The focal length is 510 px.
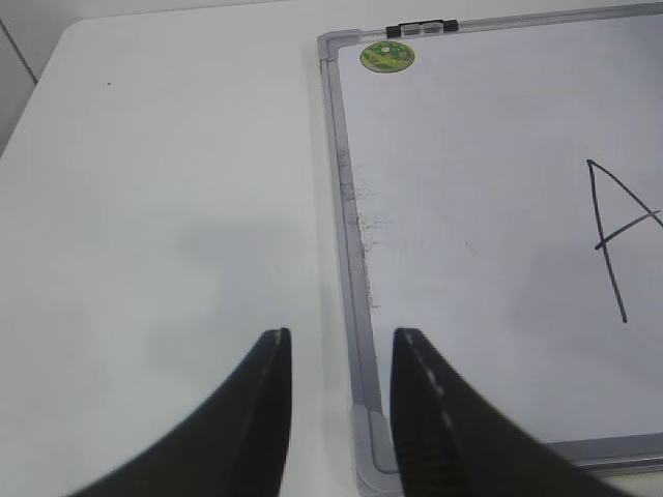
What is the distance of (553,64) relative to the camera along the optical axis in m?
0.488

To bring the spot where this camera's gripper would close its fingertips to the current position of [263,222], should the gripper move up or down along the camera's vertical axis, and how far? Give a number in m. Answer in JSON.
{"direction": "up", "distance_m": 0.043}

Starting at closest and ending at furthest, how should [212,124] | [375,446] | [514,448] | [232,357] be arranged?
[514,448], [375,446], [232,357], [212,124]

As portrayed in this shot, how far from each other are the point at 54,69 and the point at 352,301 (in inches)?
16.94

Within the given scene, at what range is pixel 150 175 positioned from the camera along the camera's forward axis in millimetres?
441

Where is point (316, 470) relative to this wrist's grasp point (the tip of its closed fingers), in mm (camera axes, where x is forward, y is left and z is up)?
(168, 11, -99)

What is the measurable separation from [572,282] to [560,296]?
0.015 metres

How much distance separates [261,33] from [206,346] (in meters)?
0.372

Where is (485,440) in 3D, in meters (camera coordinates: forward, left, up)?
(0.074, -0.022, -0.030)

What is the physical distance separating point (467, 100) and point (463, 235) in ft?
0.506

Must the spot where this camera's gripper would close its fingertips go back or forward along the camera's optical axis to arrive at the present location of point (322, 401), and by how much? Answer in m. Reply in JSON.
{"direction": "forward", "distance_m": 0.191}

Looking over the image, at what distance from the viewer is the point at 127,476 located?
65 mm

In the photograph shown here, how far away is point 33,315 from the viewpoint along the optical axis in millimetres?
362

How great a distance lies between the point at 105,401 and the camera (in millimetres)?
321

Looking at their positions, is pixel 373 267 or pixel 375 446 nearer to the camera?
pixel 375 446

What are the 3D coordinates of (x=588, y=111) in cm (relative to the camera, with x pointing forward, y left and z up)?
(44.5, -22.3, 10.4)

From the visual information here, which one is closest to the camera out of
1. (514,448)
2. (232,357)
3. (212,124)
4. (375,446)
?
(514,448)

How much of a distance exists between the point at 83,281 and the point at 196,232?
8.7 cm

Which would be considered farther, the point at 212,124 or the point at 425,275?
the point at 212,124

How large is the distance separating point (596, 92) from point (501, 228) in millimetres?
184

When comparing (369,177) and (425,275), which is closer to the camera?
(425,275)

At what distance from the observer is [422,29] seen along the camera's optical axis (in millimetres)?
535

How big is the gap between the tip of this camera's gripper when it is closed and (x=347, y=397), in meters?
0.202

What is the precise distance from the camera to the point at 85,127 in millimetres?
486

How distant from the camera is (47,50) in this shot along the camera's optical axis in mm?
617

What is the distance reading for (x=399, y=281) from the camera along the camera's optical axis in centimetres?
35.5

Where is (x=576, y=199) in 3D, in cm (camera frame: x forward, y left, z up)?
(38.8, -18.5, 2.4)
